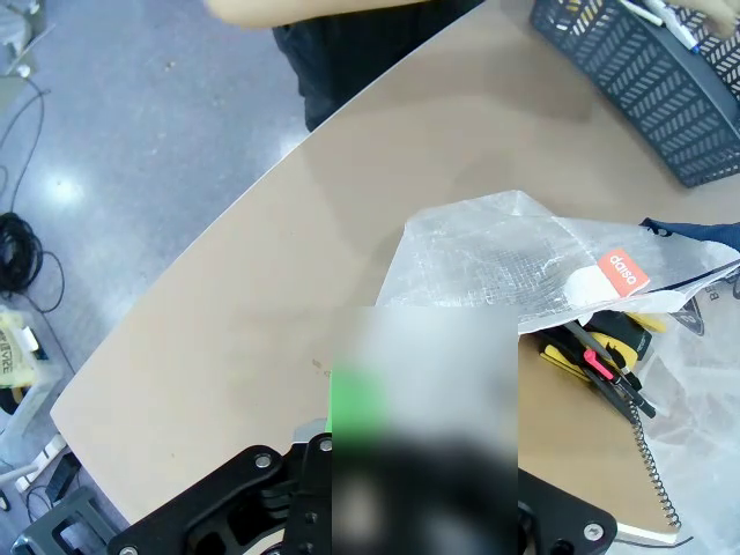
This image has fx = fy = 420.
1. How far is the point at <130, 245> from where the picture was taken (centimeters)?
Roughly 134.8 centimeters from the viewpoint.
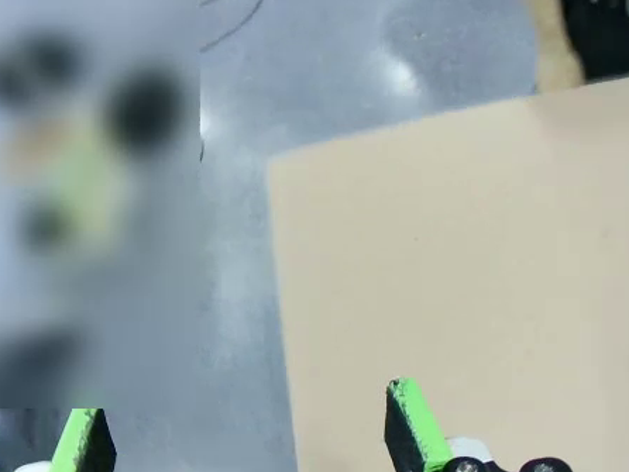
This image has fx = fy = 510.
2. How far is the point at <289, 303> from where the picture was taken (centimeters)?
Roughly 48.1 centimeters from the viewpoint.
